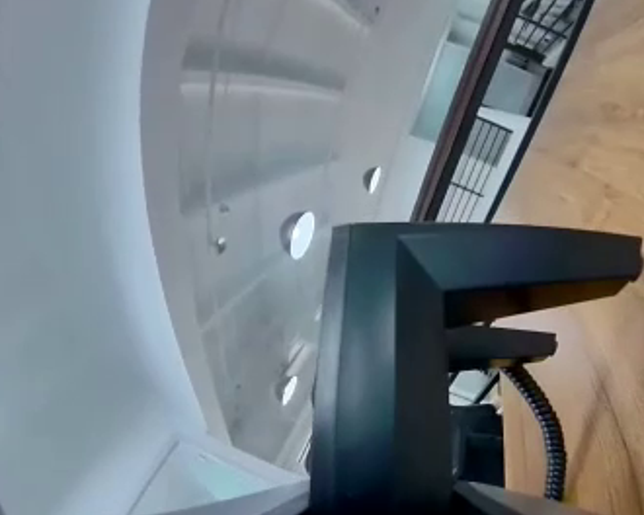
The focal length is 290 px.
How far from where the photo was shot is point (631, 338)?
13.2cm

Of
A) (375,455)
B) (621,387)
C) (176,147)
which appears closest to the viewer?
(375,455)

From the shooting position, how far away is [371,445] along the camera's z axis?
0.075 metres

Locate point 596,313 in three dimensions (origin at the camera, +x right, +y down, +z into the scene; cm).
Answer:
(23.7, 3.5, 18.5)

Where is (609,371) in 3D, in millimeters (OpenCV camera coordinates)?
(208, 72, 138)

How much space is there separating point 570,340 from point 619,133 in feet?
0.899

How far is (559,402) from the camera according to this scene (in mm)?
181

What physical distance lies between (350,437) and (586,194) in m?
0.408

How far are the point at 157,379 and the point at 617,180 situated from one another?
2.955 meters

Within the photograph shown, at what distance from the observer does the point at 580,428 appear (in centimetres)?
13.9

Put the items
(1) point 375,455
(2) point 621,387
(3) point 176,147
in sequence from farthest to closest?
1. (3) point 176,147
2. (2) point 621,387
3. (1) point 375,455

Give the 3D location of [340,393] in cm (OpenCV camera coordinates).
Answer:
(0.5, 4.2, 8.6)

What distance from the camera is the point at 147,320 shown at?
1.956 meters

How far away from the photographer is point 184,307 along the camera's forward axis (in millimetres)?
2073

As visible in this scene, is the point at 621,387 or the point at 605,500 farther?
the point at 621,387

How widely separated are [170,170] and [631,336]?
192.8 centimetres

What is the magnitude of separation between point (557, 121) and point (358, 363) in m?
0.742

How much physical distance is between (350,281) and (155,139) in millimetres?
1681

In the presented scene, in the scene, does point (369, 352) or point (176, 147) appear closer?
point (369, 352)

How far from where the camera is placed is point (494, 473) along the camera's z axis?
2.062 feet

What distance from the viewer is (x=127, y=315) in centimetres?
196.7

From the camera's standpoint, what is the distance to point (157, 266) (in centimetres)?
169.4
